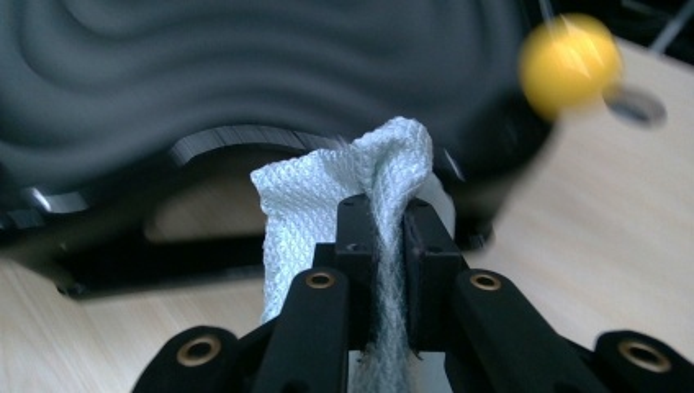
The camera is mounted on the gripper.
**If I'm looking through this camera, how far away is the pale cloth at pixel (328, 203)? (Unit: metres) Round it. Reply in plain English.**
Looks like 0.10 metres.

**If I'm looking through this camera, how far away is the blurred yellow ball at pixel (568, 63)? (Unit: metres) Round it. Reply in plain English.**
Looks like 0.12 metres.

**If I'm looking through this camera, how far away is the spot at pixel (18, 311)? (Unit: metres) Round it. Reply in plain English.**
Looks like 0.22 metres.

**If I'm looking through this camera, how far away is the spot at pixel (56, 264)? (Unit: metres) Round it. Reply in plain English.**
Looks like 0.18 metres.

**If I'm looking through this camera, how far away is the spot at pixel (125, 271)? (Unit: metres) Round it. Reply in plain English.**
Looks like 0.22 metres.

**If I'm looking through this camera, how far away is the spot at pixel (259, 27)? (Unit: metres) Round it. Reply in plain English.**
Looks like 0.16 metres.

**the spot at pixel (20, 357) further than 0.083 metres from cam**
yes

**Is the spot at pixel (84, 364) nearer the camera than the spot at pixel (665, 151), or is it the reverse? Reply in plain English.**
It's the spot at pixel (84, 364).

